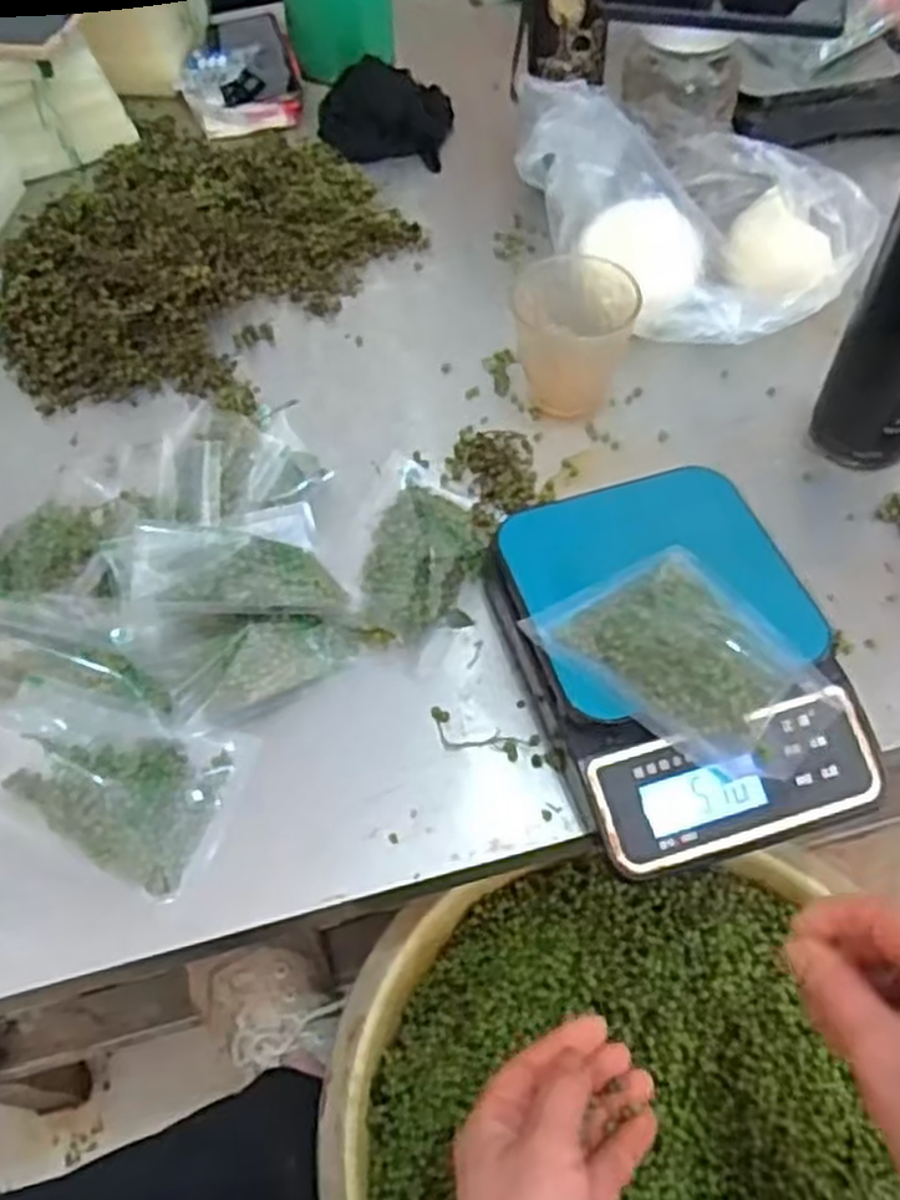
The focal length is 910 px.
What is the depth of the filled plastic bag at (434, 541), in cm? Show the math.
Endpoints: (439, 482), (370, 630)
Actual size ≈ 10.3 cm
Size in pixels = √((439 − 370)² + (630 − 482)²) = 163 px
Distance = focal length × actual size / size in pixels = 910 × 10.3 / 163 = 57.5 cm
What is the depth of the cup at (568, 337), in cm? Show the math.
Endpoints: (576, 254), (576, 420)
Actual size ≈ 11.6 cm
Size in pixels = 420 − 254 = 166 px
Distance = focal length × actual size / size in pixels = 910 × 11.6 / 166 = 63.6 cm
